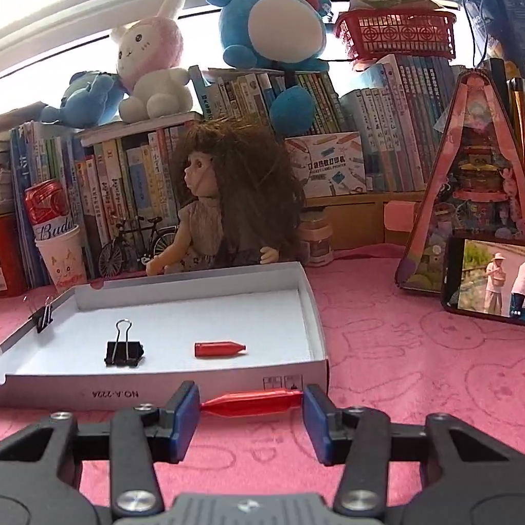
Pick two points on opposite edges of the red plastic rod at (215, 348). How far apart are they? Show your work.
Real span ≈ 4.6 cm
Edges: (194, 350), (245, 347)
Span in the image = √((245 - 194)² + (350 - 347)²) = 51 px
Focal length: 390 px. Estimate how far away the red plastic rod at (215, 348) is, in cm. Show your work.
Depth = focal length · real span / span in the image = 390 · 4.6 / 51 = 35.2 cm
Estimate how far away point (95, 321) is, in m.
0.441
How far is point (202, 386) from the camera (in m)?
0.255
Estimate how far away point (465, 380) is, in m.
0.253
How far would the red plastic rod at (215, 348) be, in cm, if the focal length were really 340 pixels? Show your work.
Depth = focal length · real span / span in the image = 340 · 4.6 / 51 = 30.7 cm
